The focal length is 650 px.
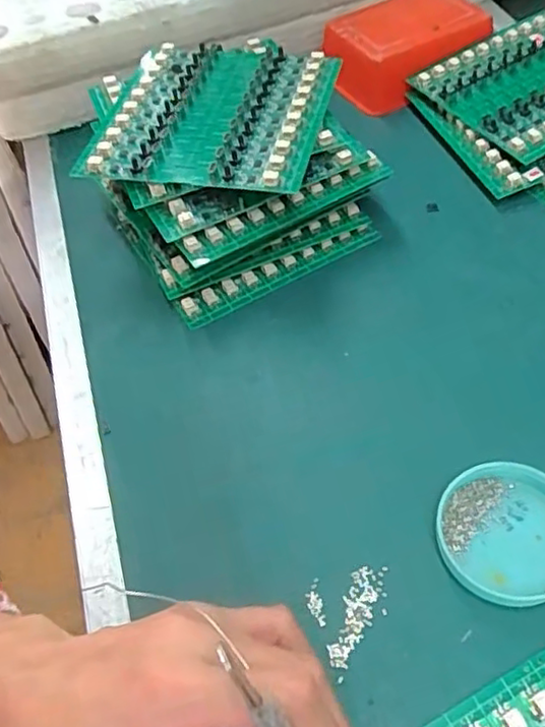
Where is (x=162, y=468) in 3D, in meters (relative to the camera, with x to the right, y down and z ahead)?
(-0.057, 0.055, 0.346)

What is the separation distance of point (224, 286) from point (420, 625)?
230mm

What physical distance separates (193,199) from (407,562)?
9.29 inches

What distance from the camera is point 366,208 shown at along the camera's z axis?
0.436 meters

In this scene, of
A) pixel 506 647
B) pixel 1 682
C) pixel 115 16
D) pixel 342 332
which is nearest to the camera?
pixel 1 682

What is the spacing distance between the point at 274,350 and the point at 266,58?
20.0 cm

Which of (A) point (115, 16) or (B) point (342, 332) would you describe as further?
(A) point (115, 16)

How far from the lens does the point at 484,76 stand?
0.486m

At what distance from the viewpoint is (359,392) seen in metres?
0.355

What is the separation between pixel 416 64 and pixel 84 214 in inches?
11.03

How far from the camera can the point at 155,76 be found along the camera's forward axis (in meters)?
0.432

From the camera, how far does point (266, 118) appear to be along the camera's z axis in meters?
0.397

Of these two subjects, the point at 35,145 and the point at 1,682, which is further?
the point at 35,145

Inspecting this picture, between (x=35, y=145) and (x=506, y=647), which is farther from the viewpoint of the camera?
(x=35, y=145)

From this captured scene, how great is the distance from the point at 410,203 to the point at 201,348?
7.06 inches

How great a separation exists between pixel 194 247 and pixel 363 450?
15.4 centimetres

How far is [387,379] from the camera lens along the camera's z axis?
0.362 m

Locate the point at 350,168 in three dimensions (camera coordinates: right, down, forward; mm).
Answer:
(49, -121, 402)

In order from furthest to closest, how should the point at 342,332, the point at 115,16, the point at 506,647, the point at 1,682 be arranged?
the point at 115,16 → the point at 342,332 → the point at 506,647 → the point at 1,682

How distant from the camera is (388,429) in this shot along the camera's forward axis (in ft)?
1.110

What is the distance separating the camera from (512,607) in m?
0.278

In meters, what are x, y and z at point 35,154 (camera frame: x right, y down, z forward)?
(-0.190, -0.169, 0.540)

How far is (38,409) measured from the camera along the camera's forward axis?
121.9cm
